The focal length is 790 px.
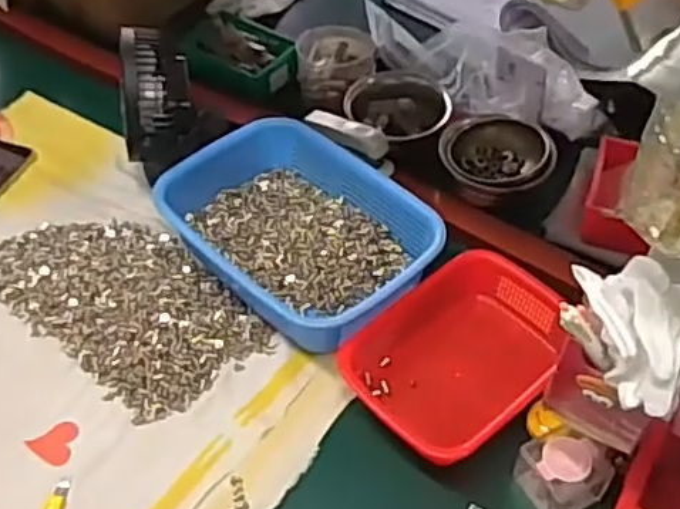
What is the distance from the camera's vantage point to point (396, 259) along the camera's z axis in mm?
870

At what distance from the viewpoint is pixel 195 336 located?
2.635 feet

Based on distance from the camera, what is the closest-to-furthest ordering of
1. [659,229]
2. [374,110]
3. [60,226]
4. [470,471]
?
[659,229] < [470,471] < [60,226] < [374,110]

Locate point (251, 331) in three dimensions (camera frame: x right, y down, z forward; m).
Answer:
(-0.092, 0.080, 0.820)

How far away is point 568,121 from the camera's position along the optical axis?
938 mm

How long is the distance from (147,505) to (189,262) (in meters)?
0.278

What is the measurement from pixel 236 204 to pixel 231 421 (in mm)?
288

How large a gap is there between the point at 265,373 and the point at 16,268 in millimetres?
318

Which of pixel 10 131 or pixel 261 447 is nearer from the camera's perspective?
pixel 261 447

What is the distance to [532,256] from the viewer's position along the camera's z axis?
870mm

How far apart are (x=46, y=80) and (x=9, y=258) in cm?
50.7

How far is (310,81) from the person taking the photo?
104.7 centimetres

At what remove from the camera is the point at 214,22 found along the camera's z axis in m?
1.107

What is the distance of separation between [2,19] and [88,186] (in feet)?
1.415

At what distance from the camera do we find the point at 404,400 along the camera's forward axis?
749 millimetres

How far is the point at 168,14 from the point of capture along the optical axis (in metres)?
1.209

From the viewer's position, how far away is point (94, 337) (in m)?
0.815

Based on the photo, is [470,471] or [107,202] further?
[107,202]

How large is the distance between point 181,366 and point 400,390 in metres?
0.217

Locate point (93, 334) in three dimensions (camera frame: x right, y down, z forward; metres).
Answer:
(-0.255, 0.083, 0.817)

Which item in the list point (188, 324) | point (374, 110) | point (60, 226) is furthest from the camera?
point (374, 110)

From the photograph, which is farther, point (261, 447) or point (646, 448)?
point (261, 447)

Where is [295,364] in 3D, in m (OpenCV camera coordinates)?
(-0.045, 0.109, 0.789)
